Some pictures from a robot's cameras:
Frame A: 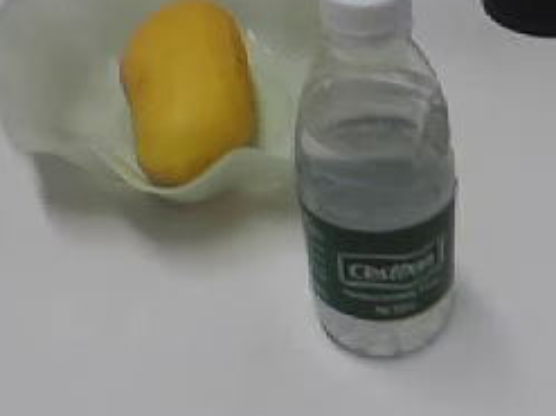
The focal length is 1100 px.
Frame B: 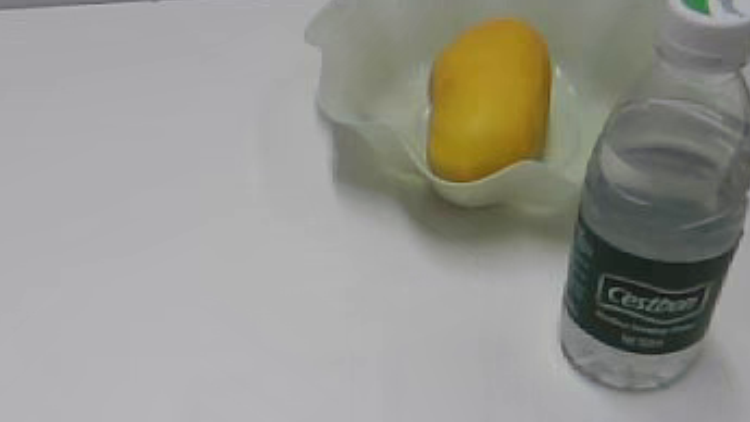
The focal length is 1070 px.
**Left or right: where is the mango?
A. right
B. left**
A.

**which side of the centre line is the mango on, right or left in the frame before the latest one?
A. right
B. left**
B.

